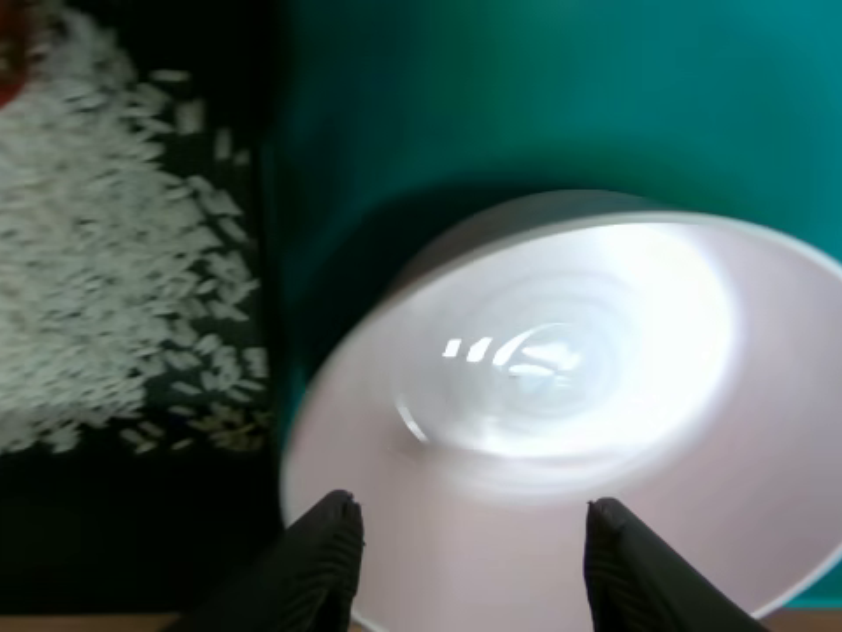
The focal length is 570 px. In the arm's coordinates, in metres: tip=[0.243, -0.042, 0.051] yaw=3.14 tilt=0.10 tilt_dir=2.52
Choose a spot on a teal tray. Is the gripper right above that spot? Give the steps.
Teal tray: pixel (821, 120)
Spot straight below the gripper: (454, 340)
Gap right in the picture ≈ 0.080 m
Gap up in the picture ≈ 0.053 m
Picture right, in the arm's axes = (cos(yaw), sin(yaw)) = (cos(3.14), sin(3.14)) = (-1.000, 0.002)
Picture up, in the arm's axes = (-sin(yaw), cos(yaw)) = (-0.002, -1.000)
Move = gap right × picture right + gap up × picture up = 0.080 × (-1.000, 0.002) + 0.053 × (-0.002, -1.000) = (-0.080, -0.053) m
New position = tip + move = (0.243, -0.042) + (-0.080, -0.053) = (0.163, -0.095) m
Length of the move = √((-0.080)² + (-0.053)²) = 0.096 m
Lined up (within 0.02 m)? 0.096 ≥ 0.02, so no
